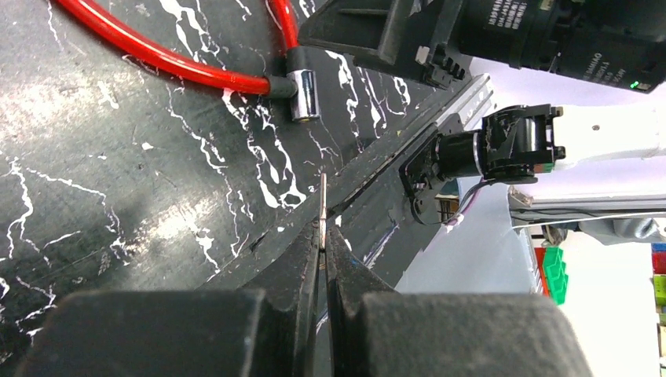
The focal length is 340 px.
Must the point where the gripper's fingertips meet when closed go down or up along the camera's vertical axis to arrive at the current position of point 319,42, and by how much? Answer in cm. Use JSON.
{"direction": "up", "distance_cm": 11.7}

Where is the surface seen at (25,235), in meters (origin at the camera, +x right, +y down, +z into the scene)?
(-0.150, 0.022, 0.167)

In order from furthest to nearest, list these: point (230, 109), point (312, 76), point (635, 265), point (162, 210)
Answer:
1. point (635, 265)
2. point (312, 76)
3. point (230, 109)
4. point (162, 210)

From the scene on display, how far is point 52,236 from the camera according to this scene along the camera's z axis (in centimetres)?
17.5

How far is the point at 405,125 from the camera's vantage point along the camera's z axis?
1.432ft

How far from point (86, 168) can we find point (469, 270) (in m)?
0.53

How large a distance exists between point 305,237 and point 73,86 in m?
0.16

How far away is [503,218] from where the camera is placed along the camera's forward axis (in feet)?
2.24

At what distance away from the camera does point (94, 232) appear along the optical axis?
188 mm

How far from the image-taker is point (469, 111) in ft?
1.93

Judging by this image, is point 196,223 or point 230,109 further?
point 230,109

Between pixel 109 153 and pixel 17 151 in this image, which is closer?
pixel 17 151

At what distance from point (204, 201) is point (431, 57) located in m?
0.17

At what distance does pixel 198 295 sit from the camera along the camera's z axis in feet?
0.11

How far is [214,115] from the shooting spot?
0.24 metres

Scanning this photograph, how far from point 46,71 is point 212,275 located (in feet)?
0.50

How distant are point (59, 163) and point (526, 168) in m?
0.42

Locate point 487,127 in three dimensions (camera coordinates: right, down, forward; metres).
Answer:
(0.194, -0.078, 0.409)

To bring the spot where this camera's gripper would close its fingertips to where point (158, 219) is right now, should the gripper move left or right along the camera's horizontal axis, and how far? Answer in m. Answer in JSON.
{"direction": "left", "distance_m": 0.104}

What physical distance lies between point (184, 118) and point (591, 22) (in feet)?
0.78

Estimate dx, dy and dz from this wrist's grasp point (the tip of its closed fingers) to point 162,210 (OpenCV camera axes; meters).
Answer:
(-0.102, -0.006, 0.066)

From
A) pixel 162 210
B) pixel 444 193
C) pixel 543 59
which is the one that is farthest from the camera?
pixel 444 193

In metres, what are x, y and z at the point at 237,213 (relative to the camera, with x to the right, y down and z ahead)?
(-0.067, 0.016, 0.254)

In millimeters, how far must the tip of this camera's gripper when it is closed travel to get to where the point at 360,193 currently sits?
219

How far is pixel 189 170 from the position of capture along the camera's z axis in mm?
229

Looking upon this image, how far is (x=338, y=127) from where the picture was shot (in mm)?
342
